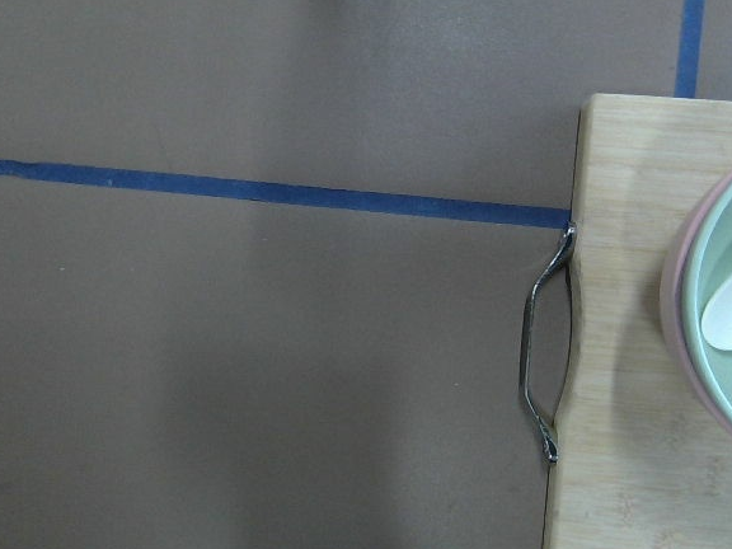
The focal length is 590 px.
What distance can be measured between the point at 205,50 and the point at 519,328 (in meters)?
0.22

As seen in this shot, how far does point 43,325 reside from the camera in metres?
0.31

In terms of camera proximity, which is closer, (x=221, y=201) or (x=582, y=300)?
(x=582, y=300)

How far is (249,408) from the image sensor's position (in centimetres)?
30.7

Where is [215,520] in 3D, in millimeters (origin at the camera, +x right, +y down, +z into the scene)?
(-79, 129, 308)

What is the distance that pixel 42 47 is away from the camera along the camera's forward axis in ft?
1.03

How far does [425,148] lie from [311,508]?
0.20 meters

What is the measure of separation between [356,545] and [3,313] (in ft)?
0.74

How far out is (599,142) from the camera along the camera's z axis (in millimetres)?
280

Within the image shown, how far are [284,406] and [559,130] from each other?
19.9 cm

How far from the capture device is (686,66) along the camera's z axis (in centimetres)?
29.2

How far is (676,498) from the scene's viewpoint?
277 mm

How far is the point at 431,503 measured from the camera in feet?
0.98

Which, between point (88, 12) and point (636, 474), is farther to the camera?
point (88, 12)

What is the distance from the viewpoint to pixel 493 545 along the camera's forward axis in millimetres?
297

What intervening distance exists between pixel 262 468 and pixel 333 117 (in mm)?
186

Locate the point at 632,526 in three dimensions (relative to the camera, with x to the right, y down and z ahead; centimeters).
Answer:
(12.7, 12.1, 27.8)

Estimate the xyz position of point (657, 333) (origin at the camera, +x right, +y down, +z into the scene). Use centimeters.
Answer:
(13.8, 2.8, 27.7)

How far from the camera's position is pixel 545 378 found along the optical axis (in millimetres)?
295

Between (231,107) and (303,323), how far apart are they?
0.389 ft

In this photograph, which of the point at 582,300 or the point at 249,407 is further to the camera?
the point at 249,407
